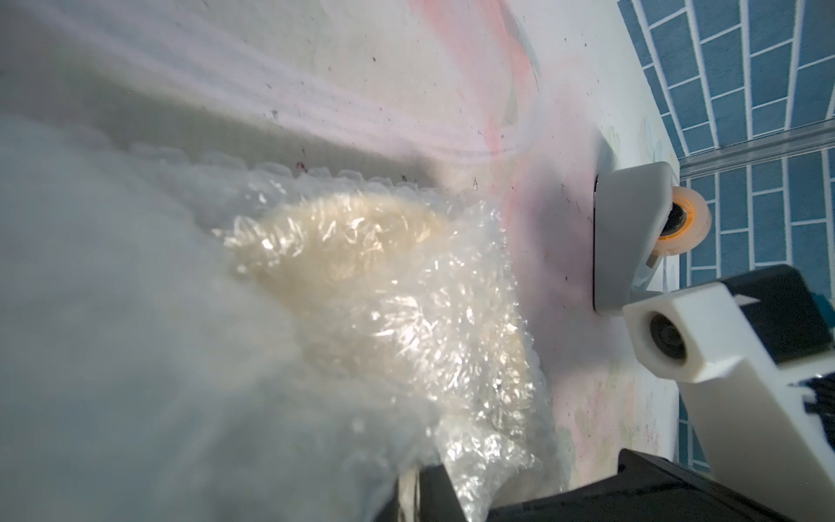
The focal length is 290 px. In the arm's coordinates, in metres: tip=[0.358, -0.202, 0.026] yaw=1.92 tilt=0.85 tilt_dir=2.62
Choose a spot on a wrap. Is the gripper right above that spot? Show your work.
Wrap: pixel (451, 361)
Where the gripper would land: (411, 437)
Gap right in the picture ≈ 0.020 m
Gap up in the picture ≈ 0.019 m
Picture right, in the arm's axes = (cos(yaw), sin(yaw)) = (cos(1.92), sin(1.92)) = (-0.342, 0.940)
Picture up, in the arm's axes = (-sin(yaw), cos(yaw)) = (-0.940, -0.342)
Move = gap right × picture right + gap up × picture up = 0.020 × (-0.342, 0.940) + 0.019 × (-0.940, -0.342) = (-0.025, 0.012) m
Target = tip + move = (0.358, -0.202) + (-0.025, 0.012) = (0.333, -0.190) m
Distance to move = √((-0.025)² + 0.012²) = 0.028 m
Lined up (within 0.02 m)? 0.028 ≥ 0.02, so no
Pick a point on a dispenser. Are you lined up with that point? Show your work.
Dispenser: pixel (627, 252)
Where the gripper would land: (411, 437)
Gap right in the picture ≈ 0.213 m
Gap up in the picture ≈ 0.067 m
Picture right, in the arm's axes = (cos(yaw), sin(yaw)) = (cos(1.92), sin(1.92)) = (-0.342, 0.940)
Picture up, in the arm's axes = (-sin(yaw), cos(yaw)) = (-0.940, -0.342)
Move = gap right × picture right + gap up × picture up = 0.213 × (-0.342, 0.940) + 0.067 × (-0.940, -0.342) = (-0.136, 0.177) m
Target = tip + move = (0.358, -0.202) + (-0.136, 0.177) = (0.222, -0.025) m
Distance to move = √((-0.136)² + 0.177²) = 0.223 m
Lined up (within 0.02 m)? 0.223 ≥ 0.02, so no
